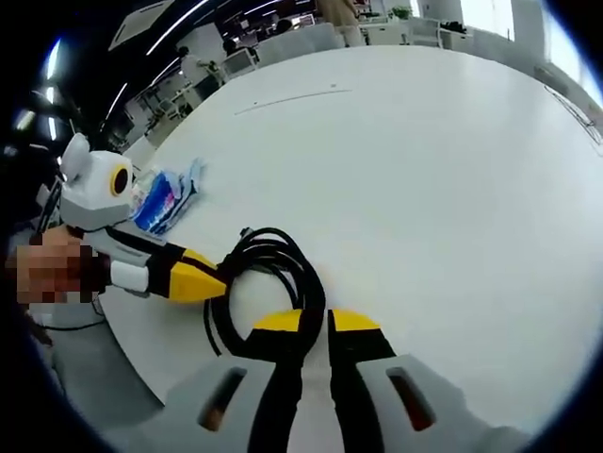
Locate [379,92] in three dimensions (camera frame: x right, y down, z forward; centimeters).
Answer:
(12.3, -23.5, 29.5)

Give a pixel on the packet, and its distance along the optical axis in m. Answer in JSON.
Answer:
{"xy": [165, 198], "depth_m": 0.266}

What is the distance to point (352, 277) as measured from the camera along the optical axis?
0.146 meters

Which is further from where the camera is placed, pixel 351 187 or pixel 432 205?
pixel 351 187

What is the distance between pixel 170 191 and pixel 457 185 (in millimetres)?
401

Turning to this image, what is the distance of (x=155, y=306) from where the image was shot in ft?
0.598

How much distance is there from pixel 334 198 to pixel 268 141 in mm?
168

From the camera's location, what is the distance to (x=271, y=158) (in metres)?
0.259

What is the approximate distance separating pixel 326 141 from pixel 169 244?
221mm

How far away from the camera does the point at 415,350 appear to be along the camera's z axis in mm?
102

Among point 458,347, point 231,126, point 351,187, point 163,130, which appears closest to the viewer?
point 458,347

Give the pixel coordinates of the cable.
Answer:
[273,260]

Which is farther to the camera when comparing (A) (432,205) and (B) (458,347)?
(A) (432,205)

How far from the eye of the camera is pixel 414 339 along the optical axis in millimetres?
107

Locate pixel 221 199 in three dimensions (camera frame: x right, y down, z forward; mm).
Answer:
(-120, -27, 244)

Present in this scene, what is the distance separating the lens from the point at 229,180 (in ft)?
0.860

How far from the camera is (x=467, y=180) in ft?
0.512

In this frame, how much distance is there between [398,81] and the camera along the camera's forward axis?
309 mm

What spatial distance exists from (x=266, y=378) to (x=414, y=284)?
0.122m
